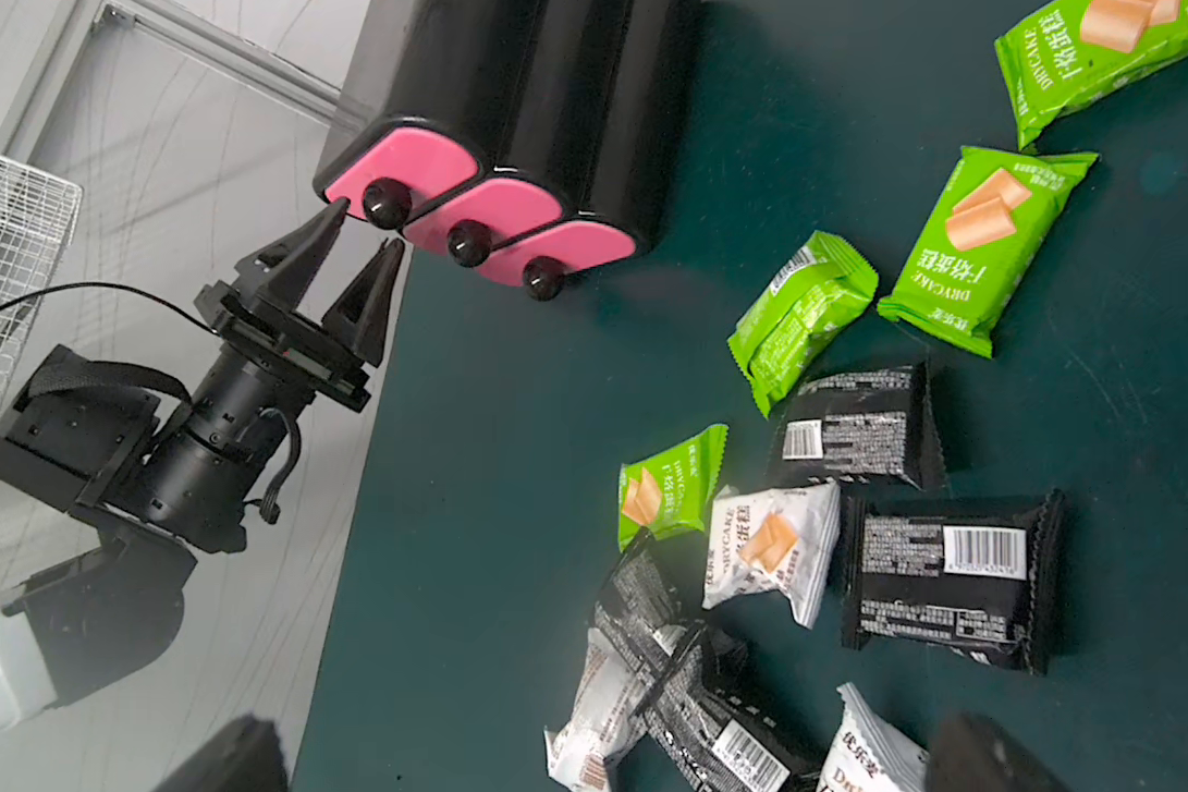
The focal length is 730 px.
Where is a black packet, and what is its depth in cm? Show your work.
Position in the image: (950, 573)
Edges: (838, 570), (1058, 582)
Size in the image = sqrt((1058 - 838)^2 + (582 - 570)^2) = 220 px
Physical size: about 7.8 cm
Distance = focal length * physical size / size in the image = 730 * 7.8 / 220 = 25.9 cm
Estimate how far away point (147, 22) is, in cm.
83.4
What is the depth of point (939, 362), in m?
0.300
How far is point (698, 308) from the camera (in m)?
0.427
